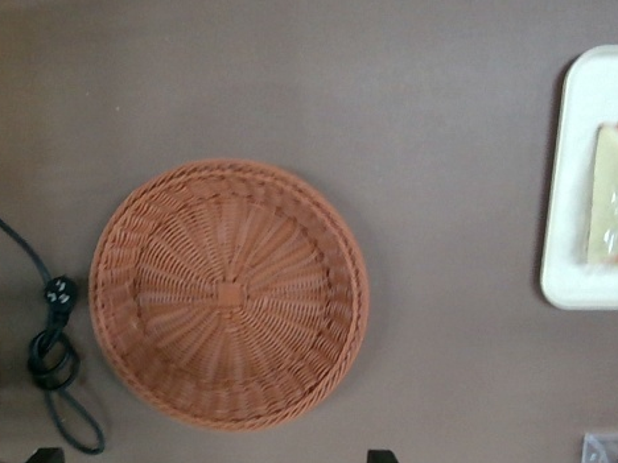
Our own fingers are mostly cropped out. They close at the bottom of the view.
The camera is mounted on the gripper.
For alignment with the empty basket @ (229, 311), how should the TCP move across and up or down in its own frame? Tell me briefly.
You'd move 1.9 centimeters to the left and 4.0 centimeters down.
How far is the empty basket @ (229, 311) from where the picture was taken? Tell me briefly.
Approximately 58.4 centimeters.
